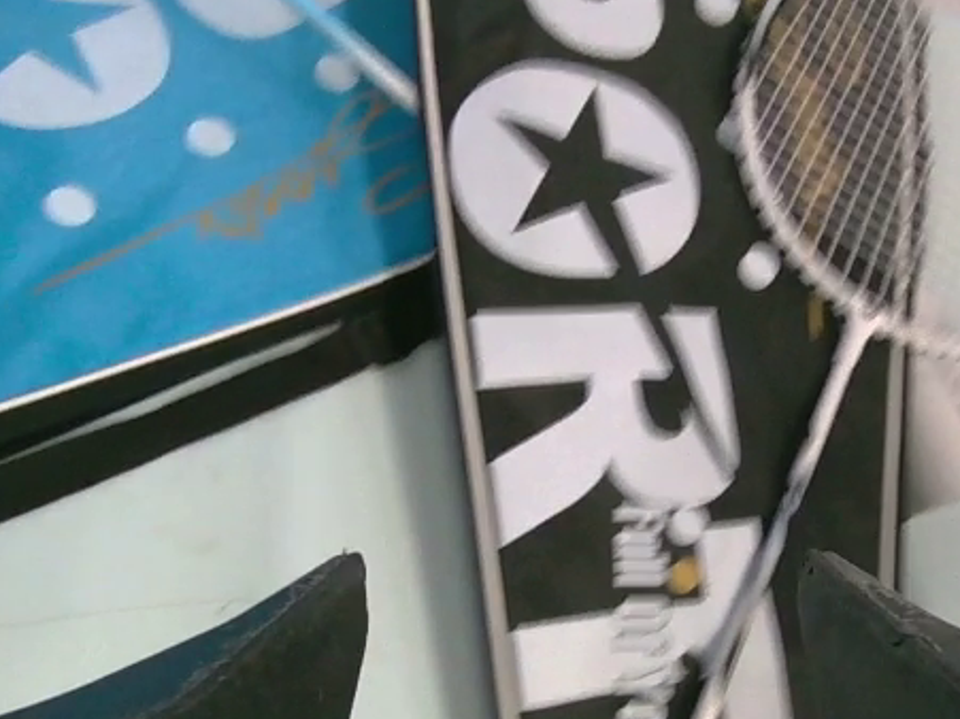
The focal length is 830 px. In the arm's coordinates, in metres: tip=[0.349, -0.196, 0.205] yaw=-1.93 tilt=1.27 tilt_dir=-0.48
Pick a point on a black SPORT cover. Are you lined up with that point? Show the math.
Black SPORT cover: pixel (641, 354)
Spot straight below the gripper: (408, 690)
Offset right in the picture ≈ 0.069 m
Offset up in the picture ≈ 0.122 m
Picture right, in the arm's axes = (cos(yaw), sin(yaw)) = (cos(-1.93), sin(-1.93)) = (-0.352, -0.936)
Picture up, in the arm's axes = (-sin(yaw), cos(yaw)) = (0.936, -0.352)
Move = offset right × picture right + offset up × picture up = 0.069 × (-0.352, -0.936) + 0.122 × (0.936, -0.352) = (0.090, -0.108) m
Goal = tip + move = (0.349, -0.196) + (0.090, -0.108) = (0.439, -0.304) m
Distance to move = √(0.090² + (-0.108)²) = 0.141 m
Lined up (within 0.02 m)? 0.141 ≥ 0.02, so no
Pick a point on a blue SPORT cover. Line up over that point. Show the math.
Blue SPORT cover: pixel (154, 166)
Spot straight below the gripper: (408, 690)
Offset right in the picture ≈ -0.119 m
Offset up in the picture ≈ 0.196 m
Picture right, in the arm's axes = (cos(yaw), sin(yaw)) = (cos(-1.93), sin(-1.93)) = (-0.352, -0.936)
Picture up, in the arm's axes = (-sin(yaw), cos(yaw)) = (0.936, -0.352)
Move = offset right × picture right + offset up × picture up = -0.119 × (-0.352, -0.936) + 0.196 × (0.936, -0.352) = (0.225, 0.042) m
Goal = tip + move = (0.349, -0.196) + (0.225, 0.042) = (0.574, -0.154) m
Distance to move = √(0.225² + 0.042²) = 0.229 m
Already lined up (within 0.02 m)? 0.229 ≥ 0.02, so no
